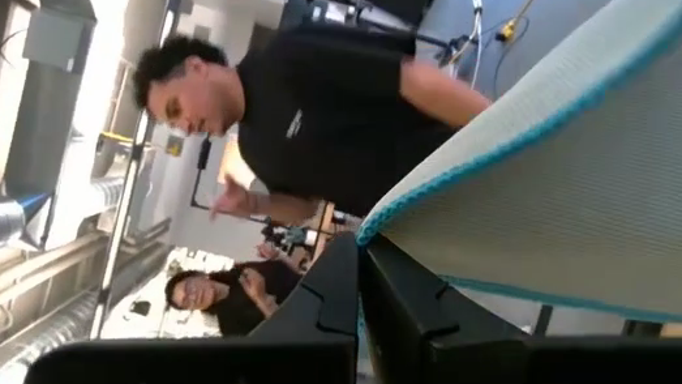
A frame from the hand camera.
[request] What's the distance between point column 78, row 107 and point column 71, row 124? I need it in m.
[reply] 0.131 metres
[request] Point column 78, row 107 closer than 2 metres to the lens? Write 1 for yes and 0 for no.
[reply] 0
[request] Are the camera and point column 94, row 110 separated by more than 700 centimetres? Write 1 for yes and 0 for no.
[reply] 0
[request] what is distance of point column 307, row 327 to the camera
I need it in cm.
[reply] 6.1 centimetres
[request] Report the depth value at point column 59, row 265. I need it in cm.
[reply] 334.9 centimetres
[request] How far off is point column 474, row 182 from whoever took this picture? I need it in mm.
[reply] 112 millimetres
